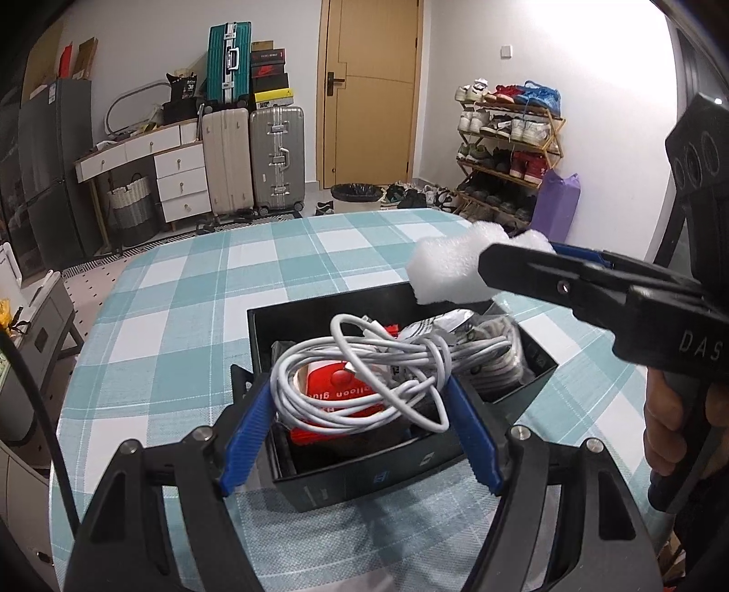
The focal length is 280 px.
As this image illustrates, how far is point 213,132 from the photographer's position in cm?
127.6

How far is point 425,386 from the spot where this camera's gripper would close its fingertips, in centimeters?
3.2

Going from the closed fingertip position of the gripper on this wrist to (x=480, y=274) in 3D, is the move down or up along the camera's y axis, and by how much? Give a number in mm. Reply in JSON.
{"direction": "up", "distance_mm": 47}

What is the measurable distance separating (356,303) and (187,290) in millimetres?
250

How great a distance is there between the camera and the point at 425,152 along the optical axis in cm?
230.5

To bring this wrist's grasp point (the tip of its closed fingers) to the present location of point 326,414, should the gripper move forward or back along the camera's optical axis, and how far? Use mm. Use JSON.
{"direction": "back", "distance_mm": 30}

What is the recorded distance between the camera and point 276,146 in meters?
1.48

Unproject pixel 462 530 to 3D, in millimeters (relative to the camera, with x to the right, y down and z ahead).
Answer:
(62, 144, 124)

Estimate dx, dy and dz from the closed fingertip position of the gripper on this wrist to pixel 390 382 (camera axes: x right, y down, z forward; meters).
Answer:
(0.013, 0.004, 0.000)

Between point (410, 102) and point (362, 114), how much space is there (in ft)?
1.61

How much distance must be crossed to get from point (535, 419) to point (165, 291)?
0.44m

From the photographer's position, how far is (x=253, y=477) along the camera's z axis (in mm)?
149

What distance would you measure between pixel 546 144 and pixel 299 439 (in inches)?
61.16

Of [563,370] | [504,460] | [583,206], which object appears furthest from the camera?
[583,206]

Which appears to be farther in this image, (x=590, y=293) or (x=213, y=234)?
(x=213, y=234)

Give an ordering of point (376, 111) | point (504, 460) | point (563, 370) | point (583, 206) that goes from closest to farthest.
point (504, 460) → point (563, 370) → point (583, 206) → point (376, 111)

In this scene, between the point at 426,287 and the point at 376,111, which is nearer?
the point at 426,287

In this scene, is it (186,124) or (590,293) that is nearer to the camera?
(590,293)

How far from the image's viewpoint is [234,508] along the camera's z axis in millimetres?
128

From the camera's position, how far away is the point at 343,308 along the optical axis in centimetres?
20.0

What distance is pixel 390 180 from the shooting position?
245.5 cm

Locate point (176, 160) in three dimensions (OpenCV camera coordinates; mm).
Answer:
(-1154, -881, 1275)

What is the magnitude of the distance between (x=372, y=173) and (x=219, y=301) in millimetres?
2376

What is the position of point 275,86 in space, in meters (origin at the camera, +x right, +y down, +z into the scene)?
(-0.562, -1.387, 1.330)

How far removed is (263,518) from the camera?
12.6 centimetres

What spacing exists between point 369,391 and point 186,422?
0.15m

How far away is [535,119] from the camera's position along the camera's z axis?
1042 millimetres
